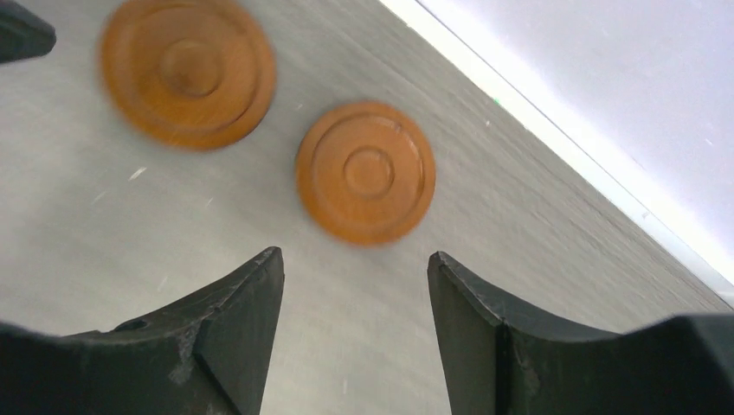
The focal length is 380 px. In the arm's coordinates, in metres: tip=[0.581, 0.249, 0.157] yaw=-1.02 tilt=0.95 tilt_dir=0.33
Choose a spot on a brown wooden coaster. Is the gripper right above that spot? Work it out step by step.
Brown wooden coaster: pixel (187, 60)
Going straight down, the gripper lands at: (301, 244)
Gap right in the picture ≈ -0.080 m
Gap up in the picture ≈ 0.124 m
Picture right, in the arm's axes = (cos(yaw), sin(yaw)) = (cos(-1.02), sin(-1.02)) = (0.523, -0.852)
Picture up, in the arm's axes = (-sin(yaw), cos(yaw)) = (0.852, 0.523)
Move = gap right * picture right + gap up * picture up = -0.080 * (0.523, -0.852) + 0.124 * (0.852, 0.523) = (0.064, 0.133) m
Target = tip + move = (0.581, 0.249) + (0.064, 0.133) = (0.645, 0.382) m
Length of the move = sqrt(0.064^2 + 0.133^2) = 0.148 m
Lined up (within 0.02 m)? 0.148 >= 0.02, so no
